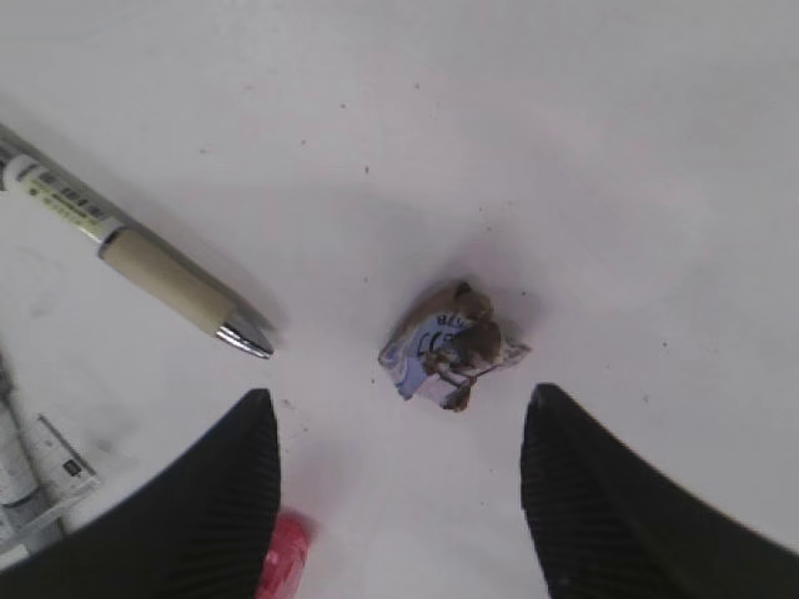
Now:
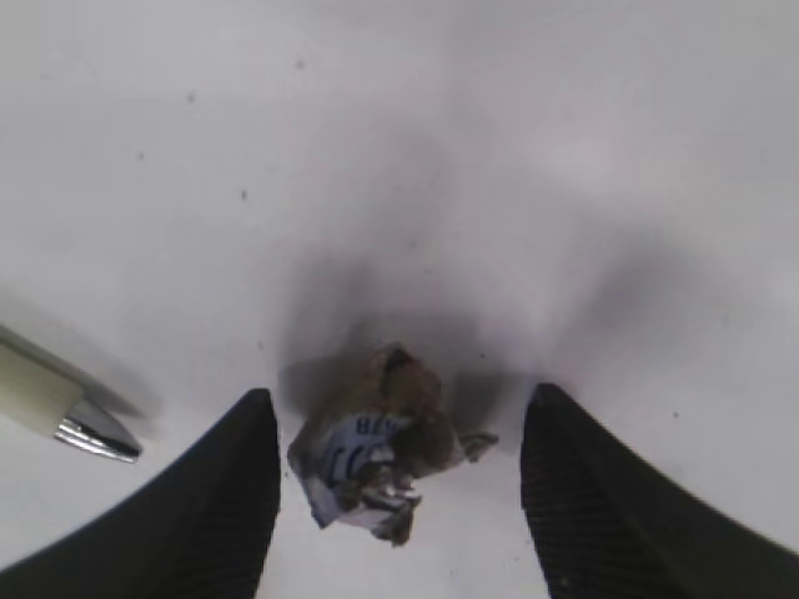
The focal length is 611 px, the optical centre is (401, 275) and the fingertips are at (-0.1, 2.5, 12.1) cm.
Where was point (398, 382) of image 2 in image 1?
[465, 298]
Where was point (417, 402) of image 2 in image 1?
[478, 313]
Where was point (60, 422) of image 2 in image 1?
[220, 325]
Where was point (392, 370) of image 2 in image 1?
[461, 293]
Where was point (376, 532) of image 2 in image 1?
[442, 405]
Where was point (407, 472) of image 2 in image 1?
[468, 363]
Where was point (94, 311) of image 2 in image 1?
[252, 247]
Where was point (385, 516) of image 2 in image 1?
[450, 389]
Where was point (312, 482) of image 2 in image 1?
[402, 364]
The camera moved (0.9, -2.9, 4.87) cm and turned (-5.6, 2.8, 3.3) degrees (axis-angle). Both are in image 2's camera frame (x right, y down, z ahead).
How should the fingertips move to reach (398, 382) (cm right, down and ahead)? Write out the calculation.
Match in image 1: (465, 298)
Lens distortion: small
With the camera's turn undone = (465, 298) rotated by (5.6, -2.8, -3.3) degrees = (434, 235)
Shift in y = 235 - 382 = -147 px
Pixels from centre = 235 - 275 = -40 px
Depth = (focal length * move down - pixels from centre * move ahead) / shift = (611 * (-2.9) - (-40) * 4.87) / (-147) = (-1771.9 - (-194.8)) / (-147) = -1577.1 / (-147) = 10.7 cm
Right of the camera = (x - centre x) * depth / focal length = (398 - 401) * 10.7 / 611 = -0.1 cm
Down from the camera = (y - centre y) * depth / focal length = (382 - 275) * 10.7 / 611 = 1.9 cm
From the fingertips = (right, down, depth) - fingertips = (-0.1, 1.9, 10.7) - (-0.1, 2.5, 12.1) = (0.0, -0.6, -1.4) cm
Between the fingers? maybe
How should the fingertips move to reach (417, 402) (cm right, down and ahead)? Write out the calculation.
Match in image 1: (478, 313)
Lens distortion: small
With the camera's turn undone = (478, 313) rotated by (5.6, -2.8, -3.3) degrees = (448, 250)
Shift in y = 250 - 402 = -152 px
Pixels from centre = 250 - 275 = -25 px
Depth = (focal length * move down - pixels from centre * move ahead) / shift = (611 * (-2.9) - (-25) * 4.87) / (-152) = (-1771.9 - (-121.75)) / (-152) = -1650.15 / (-152) = 10.9 cm
Right of the camera = (x - centre x) * depth / focal length = (417 - 401) * 10.9 / 611 = 0.3 cm
Down from the camera = (y - centre y) * depth / focal length = (402 - 275) * 10.9 / 611 = 2.3 cm
From the fingertips = (right, down, depth) - fingertips = (0.3, 2.3, 10.9) - (-0.1, 2.5, 12.1) = (0.4, -0.2, -1.2) cm
Between the fingers? yes
